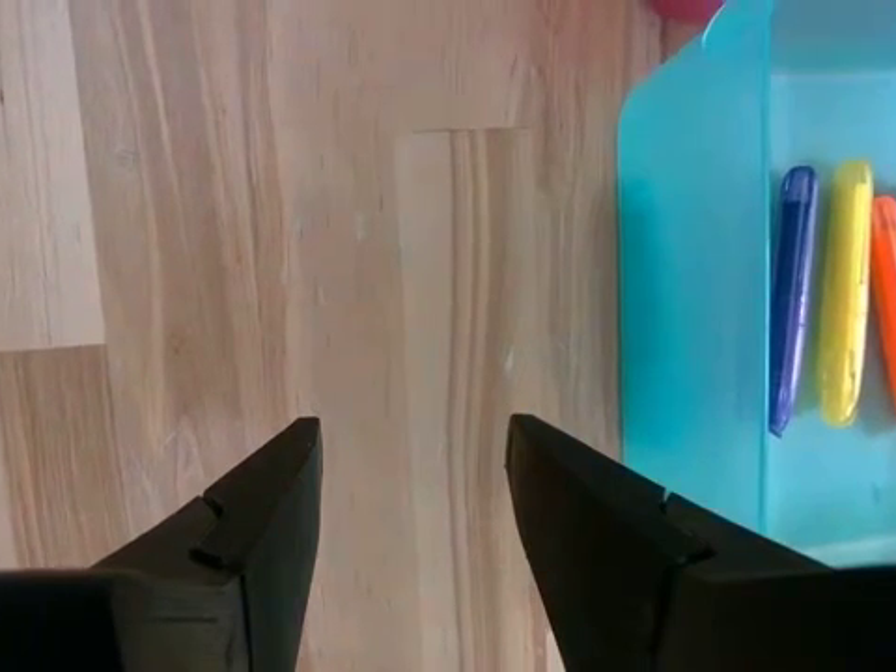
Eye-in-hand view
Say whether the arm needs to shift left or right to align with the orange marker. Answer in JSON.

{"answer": "right"}

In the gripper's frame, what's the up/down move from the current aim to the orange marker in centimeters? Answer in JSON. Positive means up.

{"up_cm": 0.4}

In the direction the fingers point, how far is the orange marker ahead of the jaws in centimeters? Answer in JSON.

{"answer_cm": 9.9}

